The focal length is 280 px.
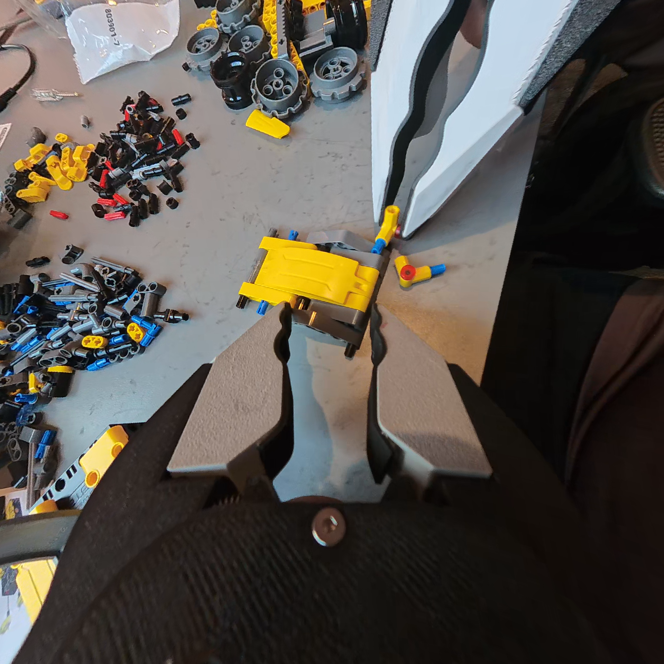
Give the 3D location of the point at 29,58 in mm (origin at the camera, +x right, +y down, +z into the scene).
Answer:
(-337, -305, 311)

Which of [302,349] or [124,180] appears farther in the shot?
[124,180]

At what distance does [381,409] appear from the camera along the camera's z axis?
0.077 m

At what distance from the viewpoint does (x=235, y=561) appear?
4.6cm

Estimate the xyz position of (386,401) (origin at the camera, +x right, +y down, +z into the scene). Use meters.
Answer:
(0.016, 0.020, 0.079)

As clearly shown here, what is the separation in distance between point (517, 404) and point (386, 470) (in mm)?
188

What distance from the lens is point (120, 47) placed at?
25.0 cm

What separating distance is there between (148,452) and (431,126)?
20.2 cm

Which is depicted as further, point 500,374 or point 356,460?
point 500,374

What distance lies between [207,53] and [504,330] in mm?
328

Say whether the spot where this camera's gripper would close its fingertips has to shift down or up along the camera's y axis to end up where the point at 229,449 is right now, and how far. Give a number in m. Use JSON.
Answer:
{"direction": "down", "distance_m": 0.043}

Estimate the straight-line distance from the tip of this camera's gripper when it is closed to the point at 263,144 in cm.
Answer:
14.2

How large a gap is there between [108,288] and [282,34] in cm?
22.2

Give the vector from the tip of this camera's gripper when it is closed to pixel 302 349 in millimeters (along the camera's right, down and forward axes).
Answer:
(-16, 25, 6)

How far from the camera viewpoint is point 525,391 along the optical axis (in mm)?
213

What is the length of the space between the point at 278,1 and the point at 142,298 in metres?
0.240

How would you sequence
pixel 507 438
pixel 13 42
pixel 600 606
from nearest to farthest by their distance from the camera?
pixel 600 606 → pixel 507 438 → pixel 13 42

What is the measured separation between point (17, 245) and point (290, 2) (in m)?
0.288

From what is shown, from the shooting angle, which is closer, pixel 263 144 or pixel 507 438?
pixel 507 438

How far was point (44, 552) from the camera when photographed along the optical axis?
11.4cm

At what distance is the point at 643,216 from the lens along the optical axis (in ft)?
1.785

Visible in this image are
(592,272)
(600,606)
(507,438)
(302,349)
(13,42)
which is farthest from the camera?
(13,42)

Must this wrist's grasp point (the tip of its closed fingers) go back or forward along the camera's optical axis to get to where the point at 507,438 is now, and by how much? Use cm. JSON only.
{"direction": "back", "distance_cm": 8.3}

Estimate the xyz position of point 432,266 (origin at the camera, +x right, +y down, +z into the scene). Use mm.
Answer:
(53, -35, 148)

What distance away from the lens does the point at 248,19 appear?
8.56 inches

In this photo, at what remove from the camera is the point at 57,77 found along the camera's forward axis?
0.945ft

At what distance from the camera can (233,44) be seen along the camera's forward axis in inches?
8.74
